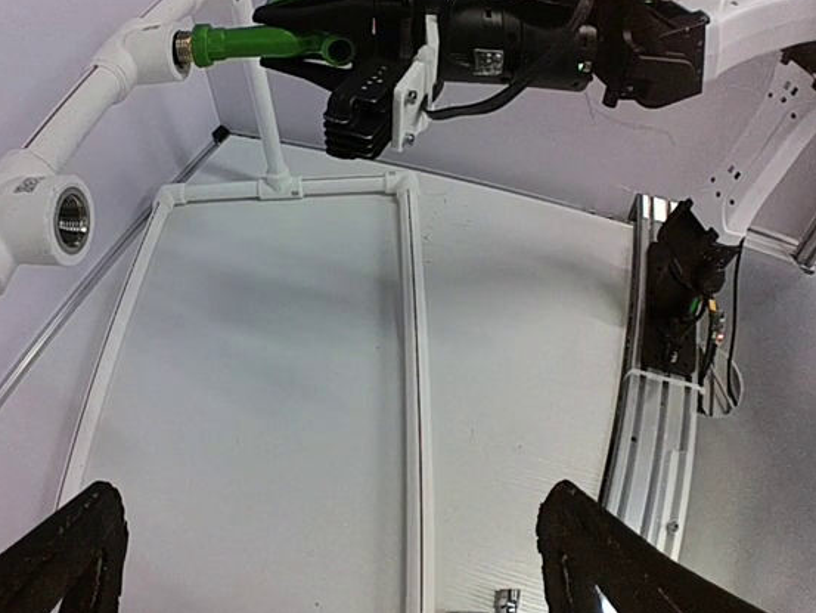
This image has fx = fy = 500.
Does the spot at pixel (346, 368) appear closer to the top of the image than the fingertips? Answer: yes
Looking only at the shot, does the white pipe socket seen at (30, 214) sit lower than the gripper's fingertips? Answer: no
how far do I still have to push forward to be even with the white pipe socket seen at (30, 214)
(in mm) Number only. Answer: 95
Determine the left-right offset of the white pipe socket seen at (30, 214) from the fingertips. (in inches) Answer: left: 4.6
